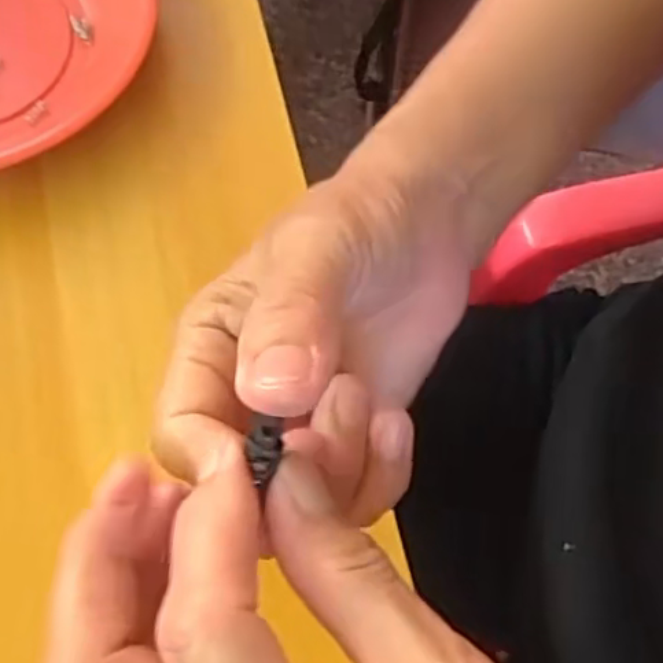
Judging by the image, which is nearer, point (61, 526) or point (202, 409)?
point (202, 409)

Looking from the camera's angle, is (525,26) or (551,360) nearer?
(525,26)

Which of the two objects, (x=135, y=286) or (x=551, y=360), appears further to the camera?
(x=551, y=360)

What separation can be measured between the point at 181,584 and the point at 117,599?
0.076 feet

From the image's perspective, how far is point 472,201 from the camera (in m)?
0.280

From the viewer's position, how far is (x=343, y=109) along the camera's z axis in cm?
109.0

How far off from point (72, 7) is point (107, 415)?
0.225 meters

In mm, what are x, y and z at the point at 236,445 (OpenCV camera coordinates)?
(-22, 26, 184)

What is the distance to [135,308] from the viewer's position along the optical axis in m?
0.348

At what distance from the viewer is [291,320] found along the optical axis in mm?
190

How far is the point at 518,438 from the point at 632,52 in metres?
0.241

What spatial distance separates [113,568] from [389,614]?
62 mm

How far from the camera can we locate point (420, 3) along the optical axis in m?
0.750

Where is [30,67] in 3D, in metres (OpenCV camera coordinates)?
(-0.148, -0.128, 0.407)

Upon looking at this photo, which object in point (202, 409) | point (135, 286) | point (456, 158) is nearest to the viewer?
point (202, 409)

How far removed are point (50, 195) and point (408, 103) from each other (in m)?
0.177

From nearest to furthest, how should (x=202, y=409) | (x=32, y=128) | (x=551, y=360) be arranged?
(x=202, y=409), (x=32, y=128), (x=551, y=360)

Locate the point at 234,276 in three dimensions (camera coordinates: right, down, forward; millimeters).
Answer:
(-28, -15, 237)

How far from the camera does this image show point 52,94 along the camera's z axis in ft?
1.307

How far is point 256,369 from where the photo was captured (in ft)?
0.597

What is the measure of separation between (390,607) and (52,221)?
0.852 ft

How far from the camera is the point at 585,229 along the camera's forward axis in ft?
1.471

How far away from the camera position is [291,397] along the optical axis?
0.172 meters
